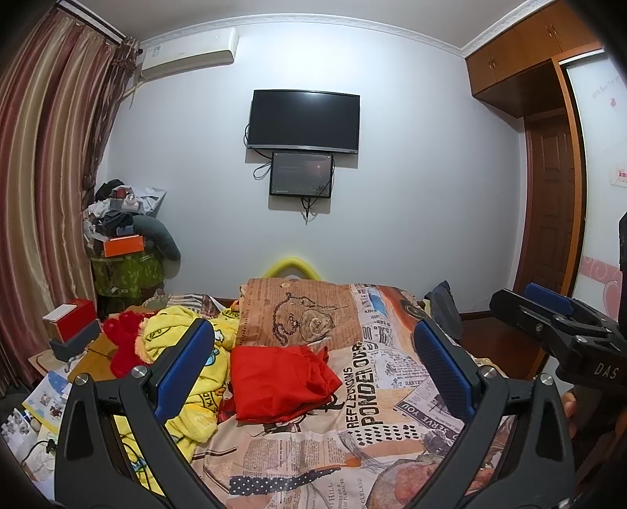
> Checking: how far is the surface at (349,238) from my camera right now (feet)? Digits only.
5.4
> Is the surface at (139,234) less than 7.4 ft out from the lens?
yes
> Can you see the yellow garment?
yes
